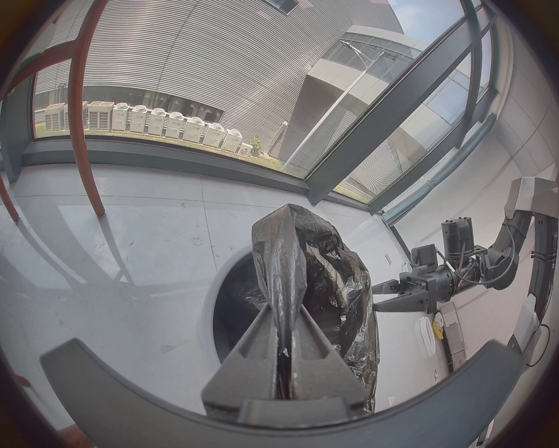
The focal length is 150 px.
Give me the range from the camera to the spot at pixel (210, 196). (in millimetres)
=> Around 506 mm.
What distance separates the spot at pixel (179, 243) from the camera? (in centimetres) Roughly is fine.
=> The spot at pixel (179, 243) sits about 36 cm away.
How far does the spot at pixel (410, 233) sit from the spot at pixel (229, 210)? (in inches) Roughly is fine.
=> It comes to 123 in.
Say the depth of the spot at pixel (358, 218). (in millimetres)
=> Close to 1436 mm.
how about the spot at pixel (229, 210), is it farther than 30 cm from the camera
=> Yep.
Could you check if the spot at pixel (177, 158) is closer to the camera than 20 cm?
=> Nope.
